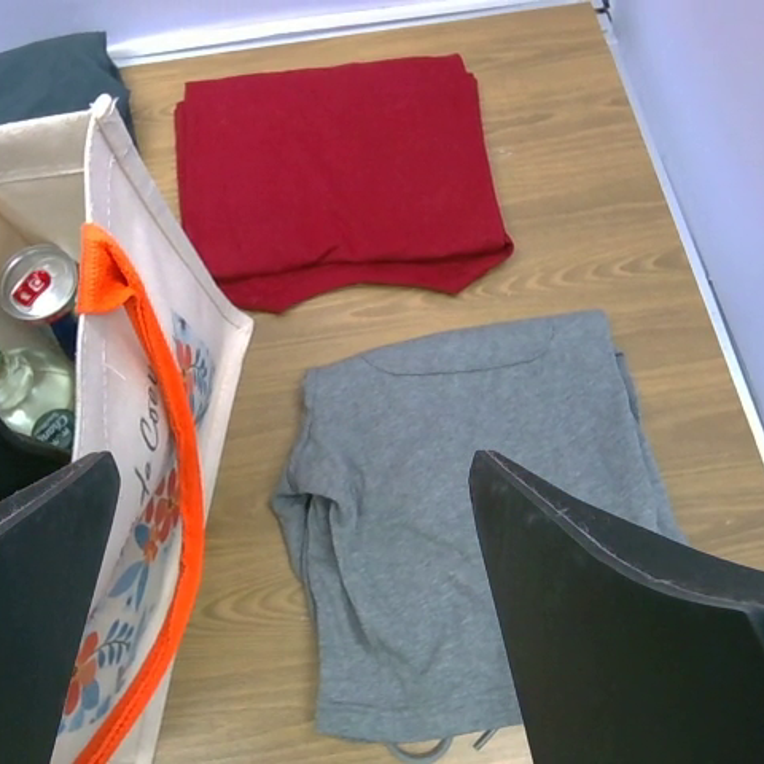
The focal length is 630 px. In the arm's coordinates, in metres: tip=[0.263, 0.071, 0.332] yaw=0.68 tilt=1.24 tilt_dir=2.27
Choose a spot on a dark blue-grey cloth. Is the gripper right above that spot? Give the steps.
Dark blue-grey cloth: at (371, 508)
Where the gripper would land: (336, 571)
Error right in the picture ~ 0.027 m
Error up in the picture ~ 0.043 m
Picture right, in the arm's axes = (cos(yaw), sin(yaw)) = (cos(0.68), sin(0.68)) = (0.778, 0.629)
Picture up, in the arm's axes = (-sin(yaw), cos(yaw)) = (-0.629, 0.778)
Move = error right * picture right + error up * picture up = 0.027 * (0.778, 0.629) + 0.043 * (-0.629, 0.778) = (-0.006, 0.050) m
Target = tip + move = (0.263, 0.071) + (-0.006, 0.050) = (0.257, 0.121) m
Distance to move = sqrt((-0.006)**2 + 0.050**2) = 0.050 m
Lined up (within 0.02 m)? 0.050 >= 0.02, so no
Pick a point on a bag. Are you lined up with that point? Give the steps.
Bag: at (136, 306)
Where the gripper would land: (336, 571)
Error right in the picture ~ -0.073 m
Error up in the picture ~ 0.091 m
Picture right, in the arm's axes = (cos(yaw), sin(yaw)) = (cos(0.68), sin(0.68)) = (0.778, 0.629)
Picture up, in the arm's axes = (-sin(yaw), cos(yaw)) = (-0.629, 0.778)
Move = error right * picture right + error up * picture up = -0.073 * (0.778, 0.629) + 0.091 * (-0.629, 0.778) = (-0.114, 0.025) m
Target = tip + move = (0.263, 0.071) + (-0.114, 0.025) = (0.149, 0.096) m
Distance to move = sqrt((-0.114)**2 + 0.025**2) = 0.117 m
Lined up (within 0.02 m)? 0.117 >= 0.02, so no
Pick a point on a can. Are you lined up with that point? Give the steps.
Can: at (40, 274)
Where the gripper would land: (336, 571)
Error right in the picture ~ -0.174 m
Error up in the picture ~ 0.169 m
Picture right, in the arm's axes = (cos(yaw), sin(yaw)) = (cos(0.68), sin(0.68)) = (0.778, 0.629)
Picture up, in the arm's axes = (-sin(yaw), cos(yaw)) = (-0.629, 0.778)
Move = error right * picture right + error up * picture up = -0.174 * (0.778, 0.629) + 0.169 * (-0.629, 0.778) = (-0.242, 0.022) m
Target = tip + move = (0.263, 0.071) + (-0.242, 0.022) = (0.021, 0.093) m
Distance to move = sqrt((-0.242)**2 + 0.022**2) = 0.243 m
Lined up (within 0.02 m)? 0.243 >= 0.02, so no
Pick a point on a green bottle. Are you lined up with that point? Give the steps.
Green bottle: at (29, 382)
Where the gripper would land: (336, 571)
Error right in the picture ~ -0.170 m
Error up in the picture ~ 0.097 m
Picture right, in the arm's axes = (cos(yaw), sin(yaw)) = (cos(0.68), sin(0.68)) = (0.778, 0.629)
Picture up, in the arm's axes = (-sin(yaw), cos(yaw)) = (-0.629, 0.778)
Move = error right * picture right + error up * picture up = -0.170 * (0.778, 0.629) + 0.097 * (-0.629, 0.778) = (-0.193, -0.031) m
Target = tip + move = (0.263, 0.071) + (-0.193, -0.031) = (0.070, 0.040) m
Distance to move = sqrt((-0.193)**2 + (-0.031)**2) = 0.195 m
Lined up (within 0.02 m)? 0.195 >= 0.02, so no
